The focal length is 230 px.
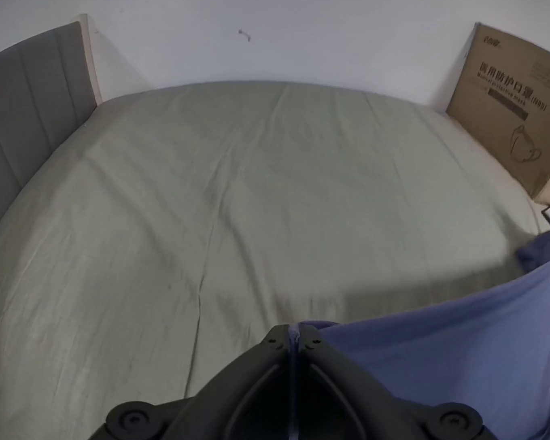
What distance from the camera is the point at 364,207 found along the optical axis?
0.31 m

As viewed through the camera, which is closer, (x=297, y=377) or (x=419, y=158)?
(x=297, y=377)

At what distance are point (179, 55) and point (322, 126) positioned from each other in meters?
0.60

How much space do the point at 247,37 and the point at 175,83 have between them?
1.007ft

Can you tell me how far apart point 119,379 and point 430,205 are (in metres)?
0.47

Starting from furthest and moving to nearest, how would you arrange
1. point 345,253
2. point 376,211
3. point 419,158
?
1. point 419,158
2. point 376,211
3. point 345,253

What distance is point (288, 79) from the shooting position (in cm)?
74.0

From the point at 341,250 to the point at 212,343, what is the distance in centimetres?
17.2

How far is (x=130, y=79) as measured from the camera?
658 millimetres

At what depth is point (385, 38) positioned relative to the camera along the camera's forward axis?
60.2cm

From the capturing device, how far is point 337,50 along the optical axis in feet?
2.15

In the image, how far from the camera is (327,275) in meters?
0.23

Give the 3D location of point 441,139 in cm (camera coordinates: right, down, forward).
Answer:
(48.3, -24.3, 53.0)

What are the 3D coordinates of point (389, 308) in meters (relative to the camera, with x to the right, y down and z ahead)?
(0.119, 0.093, 0.210)

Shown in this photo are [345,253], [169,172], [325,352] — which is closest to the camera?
[325,352]

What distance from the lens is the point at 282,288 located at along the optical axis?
22.4cm

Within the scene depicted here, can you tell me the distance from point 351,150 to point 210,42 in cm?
63.1

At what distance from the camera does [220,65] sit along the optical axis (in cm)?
68.2

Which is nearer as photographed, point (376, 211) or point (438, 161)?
point (376, 211)

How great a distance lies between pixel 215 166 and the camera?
0.35m

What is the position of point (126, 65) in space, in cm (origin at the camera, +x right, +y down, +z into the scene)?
(-55.9, -56.8, 61.3)

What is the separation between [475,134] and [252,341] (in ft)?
3.48

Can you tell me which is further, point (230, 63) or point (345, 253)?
point (230, 63)
